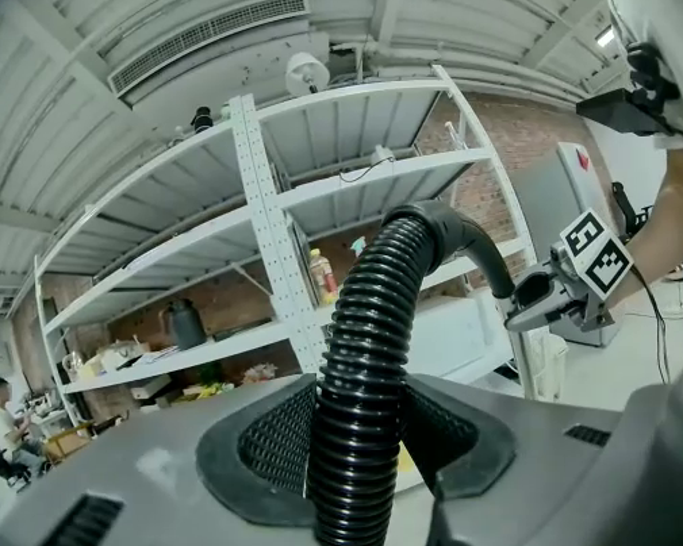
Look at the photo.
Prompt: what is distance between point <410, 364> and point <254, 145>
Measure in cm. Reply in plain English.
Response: It's about 100.0 cm.

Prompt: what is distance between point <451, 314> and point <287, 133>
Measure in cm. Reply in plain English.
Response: It's about 109.2 cm.

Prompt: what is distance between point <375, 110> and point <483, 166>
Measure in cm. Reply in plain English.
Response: It's about 118.2 cm.

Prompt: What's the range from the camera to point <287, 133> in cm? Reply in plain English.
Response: Approximately 88.1 cm.

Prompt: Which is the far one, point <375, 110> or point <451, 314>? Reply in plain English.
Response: It would be point <375, 110>.

